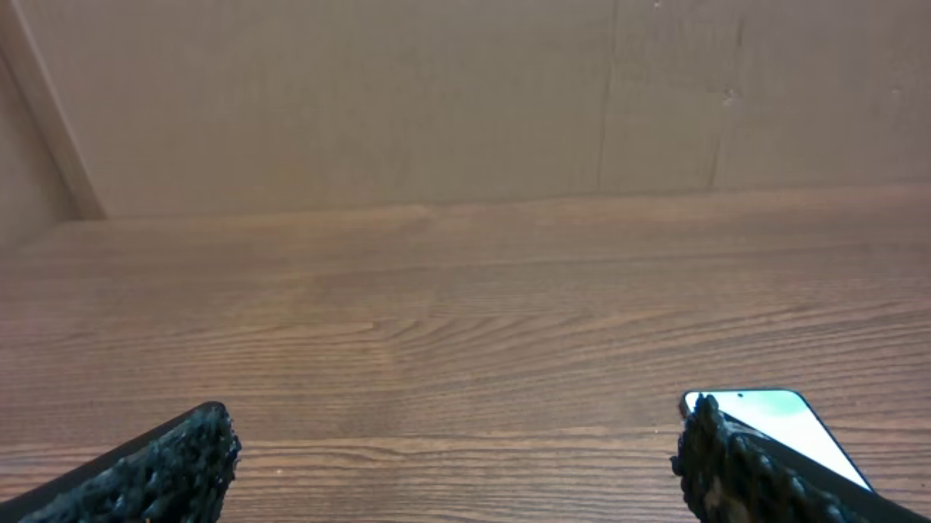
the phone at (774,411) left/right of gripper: Right
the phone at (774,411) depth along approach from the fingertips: 6 inches
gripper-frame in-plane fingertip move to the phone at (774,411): 8 inches right / 5 inches down
